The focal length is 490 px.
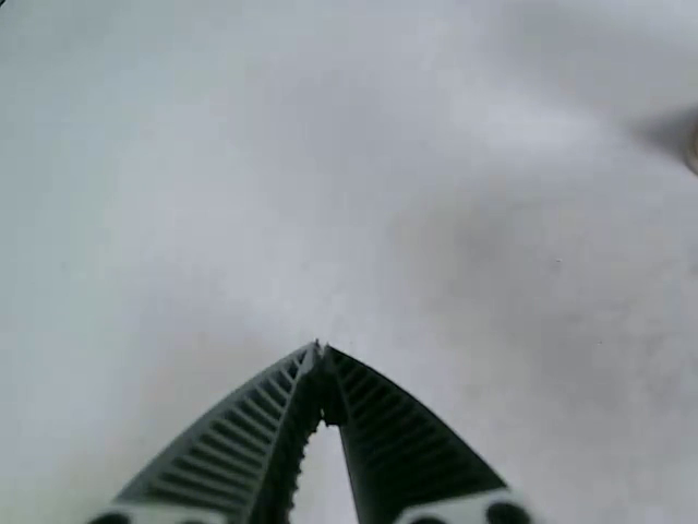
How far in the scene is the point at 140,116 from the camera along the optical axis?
0.330 m

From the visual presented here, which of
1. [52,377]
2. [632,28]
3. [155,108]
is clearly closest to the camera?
[52,377]

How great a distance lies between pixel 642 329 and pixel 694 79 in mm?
150

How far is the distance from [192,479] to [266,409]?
0.069 feet

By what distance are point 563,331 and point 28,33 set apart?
0.481 meters

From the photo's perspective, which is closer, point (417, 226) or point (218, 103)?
point (417, 226)

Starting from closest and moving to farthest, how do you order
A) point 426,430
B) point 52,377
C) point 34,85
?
1. point 426,430
2. point 52,377
3. point 34,85

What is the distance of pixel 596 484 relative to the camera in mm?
171

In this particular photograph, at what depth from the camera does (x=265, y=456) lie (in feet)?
0.297

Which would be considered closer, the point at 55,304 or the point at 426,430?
the point at 426,430

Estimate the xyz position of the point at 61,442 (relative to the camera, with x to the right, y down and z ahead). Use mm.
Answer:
(-127, 79, 218)

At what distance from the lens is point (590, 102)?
0.261 m

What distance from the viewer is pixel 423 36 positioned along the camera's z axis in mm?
316

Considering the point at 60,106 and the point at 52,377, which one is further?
the point at 60,106

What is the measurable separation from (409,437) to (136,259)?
21.4 cm

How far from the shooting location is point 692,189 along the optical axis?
22.3 cm

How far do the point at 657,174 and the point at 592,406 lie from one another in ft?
0.389

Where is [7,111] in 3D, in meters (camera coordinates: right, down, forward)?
(-0.254, -0.112, 0.365)

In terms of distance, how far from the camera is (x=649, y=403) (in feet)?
0.591

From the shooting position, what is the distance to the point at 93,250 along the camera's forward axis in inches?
10.80

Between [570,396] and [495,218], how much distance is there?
87mm

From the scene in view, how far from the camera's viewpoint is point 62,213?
29.5 centimetres

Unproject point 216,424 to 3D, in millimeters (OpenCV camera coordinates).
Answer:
(-26, 32, 98)
